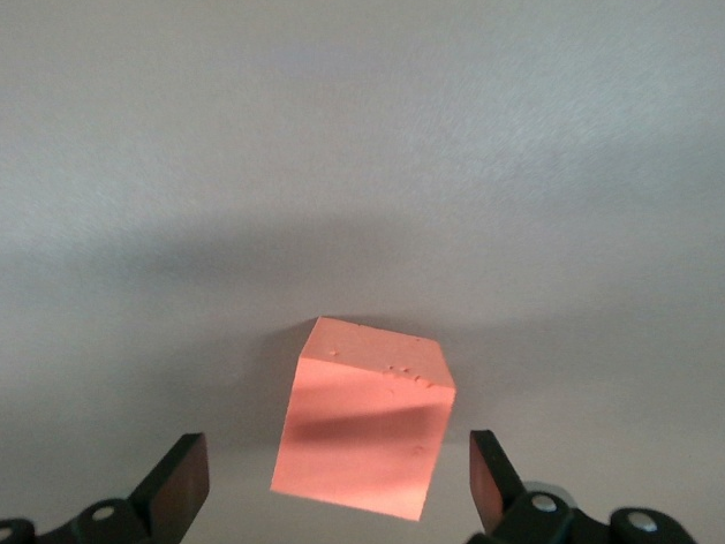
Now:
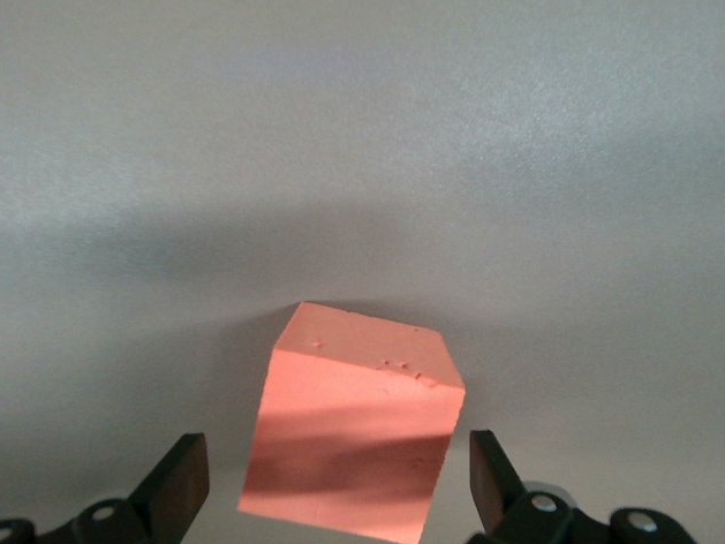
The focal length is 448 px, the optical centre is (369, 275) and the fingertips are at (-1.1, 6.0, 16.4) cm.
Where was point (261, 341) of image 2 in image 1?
[286, 351]
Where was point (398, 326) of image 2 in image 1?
[402, 337]
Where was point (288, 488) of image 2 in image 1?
[311, 472]
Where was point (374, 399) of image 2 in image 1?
[381, 397]
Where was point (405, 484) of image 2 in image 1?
[407, 468]
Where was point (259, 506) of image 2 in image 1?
[288, 486]
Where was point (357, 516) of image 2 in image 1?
[368, 495]
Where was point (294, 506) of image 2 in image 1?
[316, 487]
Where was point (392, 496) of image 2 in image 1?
[396, 478]
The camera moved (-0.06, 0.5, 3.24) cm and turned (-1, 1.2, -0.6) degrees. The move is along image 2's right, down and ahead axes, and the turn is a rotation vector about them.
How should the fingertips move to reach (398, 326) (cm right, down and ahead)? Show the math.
Same point in image 1: (402, 337)
Lens distortion: small
With the camera's turn undone = (402, 337) rotated by (1, -1.2, 0.6) degrees = (392, 329)
Parallax in x = 392 - 398 = -6 px, too small to triangulate
Depth ≈ 18.7 cm
Right of the camera = (x - centre x) × depth / focal length = (398 - 369) × 18.7 / 448 = 1.2 cm
Down from the camera = (y - centre y) × depth / focal length = (326 - 275) × 18.7 / 448 = 2.1 cm
From the fingertips = (right, down, depth) - fingertips = (1.2, 2.1, 18.7) - (-1.1, 6.0, 16.4) = (2.3, -3.9, 2.3) cm
Between the fingers? no
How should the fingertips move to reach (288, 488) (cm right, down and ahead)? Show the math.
Same point in image 1: (311, 472)
Lens distortion: small
With the camera's turn undone = (311, 472) rotated by (1, -1.2, 0.6) degrees = (300, 463)
Parallax in y = 463 - 488 = -25 px
Pixels from centre = 463 - 275 = 188 px
Depth = (focal length × move down - pixels from centre × move ahead) / parallax = (448 × 0.5 - 188 × 3.24) / (-25) = (224 - 609.12) / (-25) = -385.12 / (-25) = 15.4 cm
Right of the camera = (x - centre x) × depth / focal length = (288 - 369) × 15.4 / 448 = -2.8 cm
Down from the camera = (y - centre y) × depth / focal length = (488 - 275) × 15.4 / 448 = 7.3 cm
From the fingertips = (right, down, depth) - fingertips = (-2.8, 7.3, 15.4) - (-1.1, 6.0, 16.4) = (-1.7, 1.3, -1.0) cm
Between the fingers? maybe
